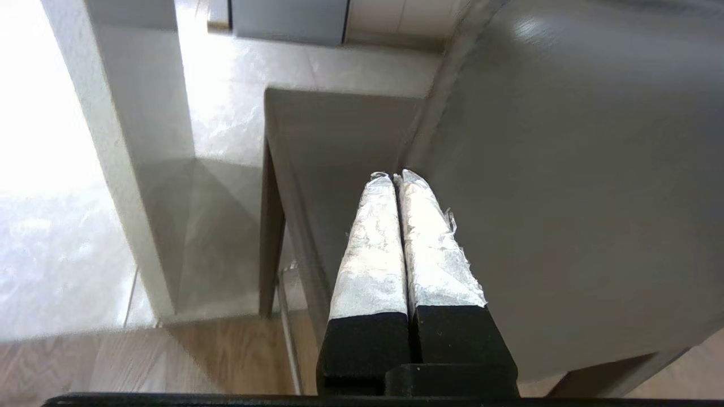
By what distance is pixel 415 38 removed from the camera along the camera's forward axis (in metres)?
2.04

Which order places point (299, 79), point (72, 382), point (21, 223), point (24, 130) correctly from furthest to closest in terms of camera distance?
point (299, 79) > point (24, 130) > point (21, 223) > point (72, 382)

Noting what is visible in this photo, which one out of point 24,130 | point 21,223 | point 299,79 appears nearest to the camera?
point 21,223

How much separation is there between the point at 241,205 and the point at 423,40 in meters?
1.53

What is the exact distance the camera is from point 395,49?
1.89 metres

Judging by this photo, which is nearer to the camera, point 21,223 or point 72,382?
point 72,382

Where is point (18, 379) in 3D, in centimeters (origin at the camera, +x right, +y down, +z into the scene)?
(-61.2, 30.7, 65.4)

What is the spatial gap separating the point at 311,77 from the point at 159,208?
100.8 cm

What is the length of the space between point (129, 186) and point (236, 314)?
366mm

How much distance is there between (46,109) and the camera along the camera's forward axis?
110.3 cm

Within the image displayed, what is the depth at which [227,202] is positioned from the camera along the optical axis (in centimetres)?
101.7

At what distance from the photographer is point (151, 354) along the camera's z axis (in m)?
0.72

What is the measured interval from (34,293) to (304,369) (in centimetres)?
57.7

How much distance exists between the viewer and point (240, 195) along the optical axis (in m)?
1.04

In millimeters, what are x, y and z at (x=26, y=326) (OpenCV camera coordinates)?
(-653, 231, 711)

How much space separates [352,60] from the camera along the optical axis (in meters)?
1.72

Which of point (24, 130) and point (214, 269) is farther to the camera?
point (24, 130)

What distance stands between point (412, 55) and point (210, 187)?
51.31 inches

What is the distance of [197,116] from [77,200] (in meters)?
0.46

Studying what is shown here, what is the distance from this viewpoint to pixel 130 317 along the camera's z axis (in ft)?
2.50

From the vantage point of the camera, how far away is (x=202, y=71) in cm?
140.7

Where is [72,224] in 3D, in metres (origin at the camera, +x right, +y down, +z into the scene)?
(-0.690, 0.039, 0.871)

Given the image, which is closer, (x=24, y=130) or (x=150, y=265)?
(x=150, y=265)
